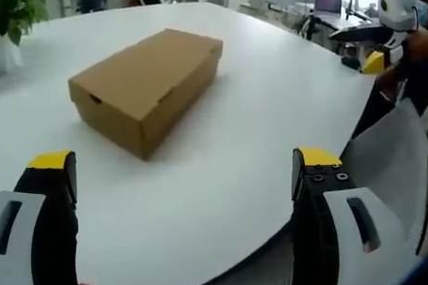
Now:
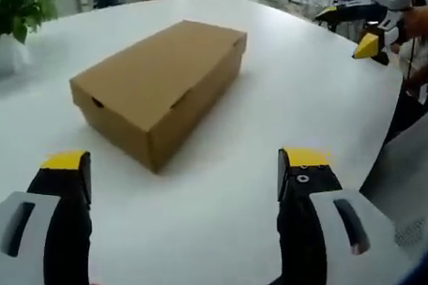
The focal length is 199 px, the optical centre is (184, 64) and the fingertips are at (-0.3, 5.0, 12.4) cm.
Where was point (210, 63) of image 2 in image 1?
[191, 66]
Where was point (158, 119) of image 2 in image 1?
[148, 111]
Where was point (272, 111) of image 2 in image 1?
[247, 109]
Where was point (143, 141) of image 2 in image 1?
[135, 131]
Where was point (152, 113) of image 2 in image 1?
[142, 106]
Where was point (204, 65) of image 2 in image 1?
[185, 68]
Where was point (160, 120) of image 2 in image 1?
[150, 112]
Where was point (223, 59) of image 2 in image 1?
[202, 63]
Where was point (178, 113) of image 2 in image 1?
[164, 108]
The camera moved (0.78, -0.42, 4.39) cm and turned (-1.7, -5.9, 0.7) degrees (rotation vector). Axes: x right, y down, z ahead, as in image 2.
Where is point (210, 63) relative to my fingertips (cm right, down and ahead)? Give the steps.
Same point in image 1: (191, 66)
Lens distortion: small
With the camera's turn undone = (191, 66) rotated by (1.7, 5.9, -0.7) degrees = (212, 60)
Parallax in y = 60 - 63 = -3 px, too small to triangulate
Estimated depth ≈ 28.5 cm
Right of the camera = (x - centre x) · depth / focal length = (210 - 184) · 28.5 / 199 = 3.7 cm
Down from the camera = (y - centre y) · depth / focal length = (63 - 64) · 28.5 / 199 = -0.1 cm
Offset = (right, down, depth) - fingertips = (3.7, -0.1, 28.5) - (-0.3, 5.0, 12.4) = (4.0, -5.1, 16.1) cm
If I closed now, would that point be between the fingertips? no
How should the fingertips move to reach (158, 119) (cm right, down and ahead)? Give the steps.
Same point in image 1: (148, 111)
Lens distortion: too large to triangulate
Estimated depth ≈ 19.0 cm
Right of the camera ≈ -2.6 cm
Down from the camera ≈ 5.4 cm
Offset = (right, down, depth) - fingertips = (-2.6, 5.4, 19.0) - (-0.3, 5.0, 12.4) = (-2.3, 0.4, 6.6) cm
If I closed now, would that point be between the fingertips? no
